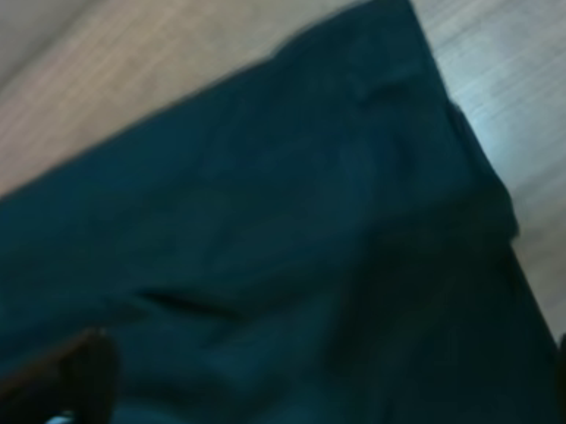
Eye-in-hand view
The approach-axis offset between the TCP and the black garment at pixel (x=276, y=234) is 7 inches.
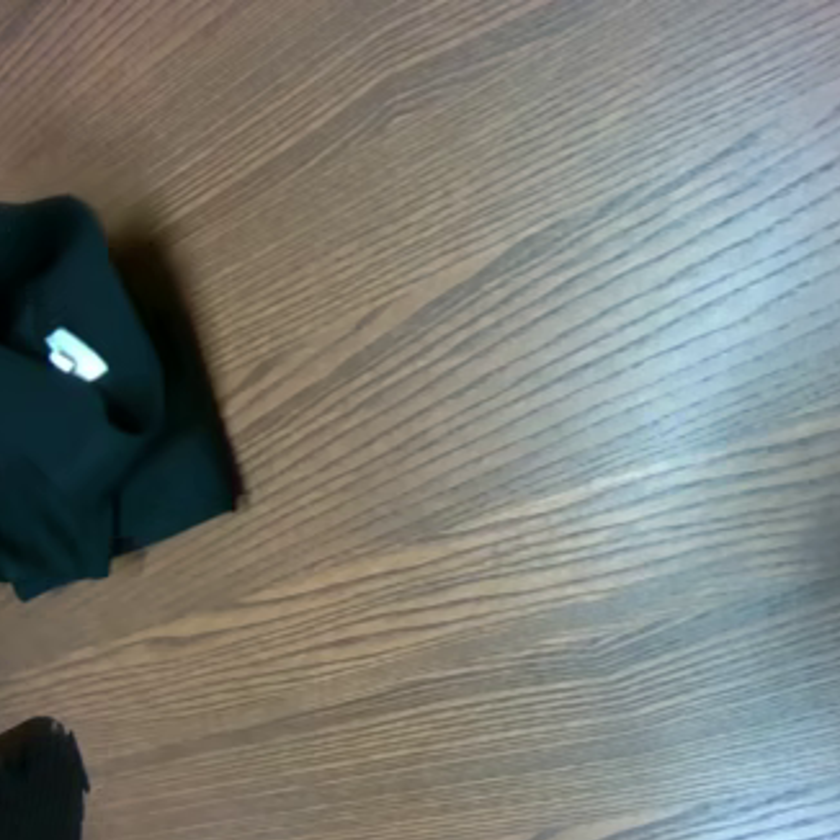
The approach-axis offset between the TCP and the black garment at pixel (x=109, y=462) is 13 inches.
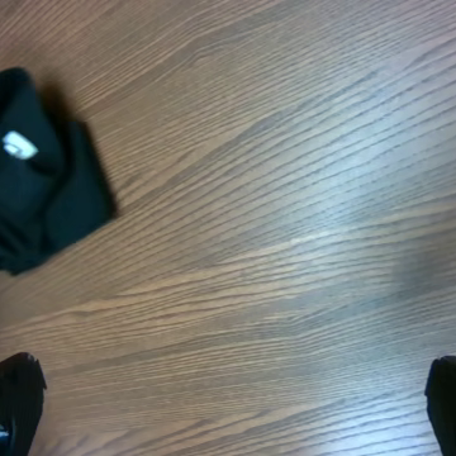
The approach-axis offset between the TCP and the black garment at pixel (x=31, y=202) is 14 inches.
